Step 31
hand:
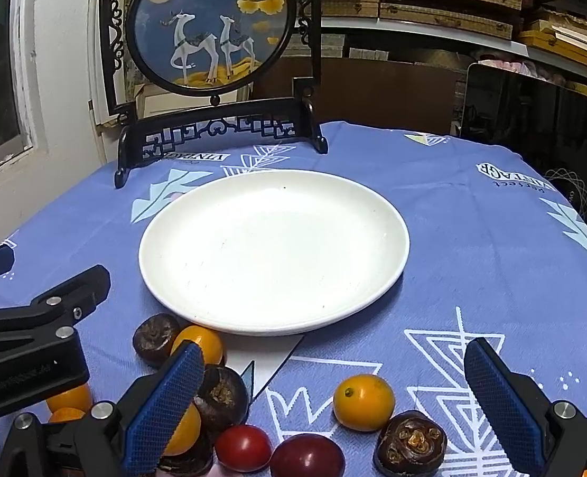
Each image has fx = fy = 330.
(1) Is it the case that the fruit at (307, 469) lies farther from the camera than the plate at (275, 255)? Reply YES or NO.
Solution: NO
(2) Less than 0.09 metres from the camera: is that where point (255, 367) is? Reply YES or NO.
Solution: NO
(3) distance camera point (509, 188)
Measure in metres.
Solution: 0.423 metres
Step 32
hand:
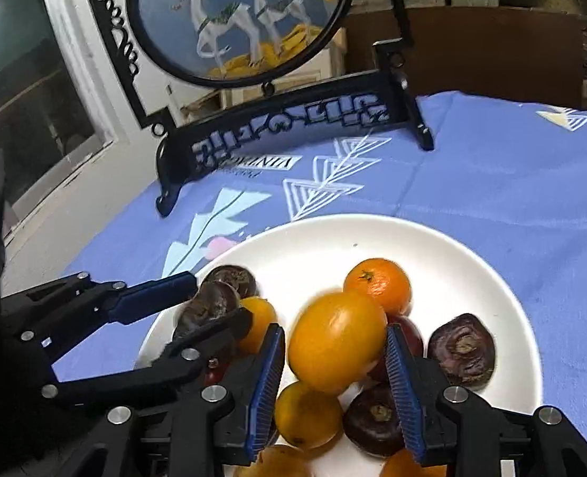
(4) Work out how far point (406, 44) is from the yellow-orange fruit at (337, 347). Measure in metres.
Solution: 0.402 metres
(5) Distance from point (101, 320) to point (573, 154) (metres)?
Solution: 0.471 metres
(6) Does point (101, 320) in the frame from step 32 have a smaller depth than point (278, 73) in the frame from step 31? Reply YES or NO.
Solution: YES
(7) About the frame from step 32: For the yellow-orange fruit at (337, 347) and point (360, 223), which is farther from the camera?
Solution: point (360, 223)
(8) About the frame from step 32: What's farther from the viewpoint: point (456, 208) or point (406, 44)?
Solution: point (406, 44)
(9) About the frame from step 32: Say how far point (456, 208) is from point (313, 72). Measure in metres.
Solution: 1.042 metres
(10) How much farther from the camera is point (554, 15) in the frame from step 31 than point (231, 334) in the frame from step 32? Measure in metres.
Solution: 0.634 metres
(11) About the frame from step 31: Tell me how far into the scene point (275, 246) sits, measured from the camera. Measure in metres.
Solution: 0.324 metres
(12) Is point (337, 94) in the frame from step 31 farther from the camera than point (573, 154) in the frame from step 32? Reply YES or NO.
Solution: YES
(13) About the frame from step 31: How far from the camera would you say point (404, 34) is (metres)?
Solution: 1.067 metres
